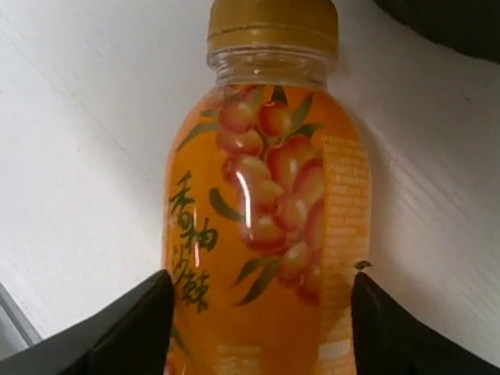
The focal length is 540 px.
Measured from the fingertips, the orange bottle at pixel (x=264, y=205) is 2.7 cm away.
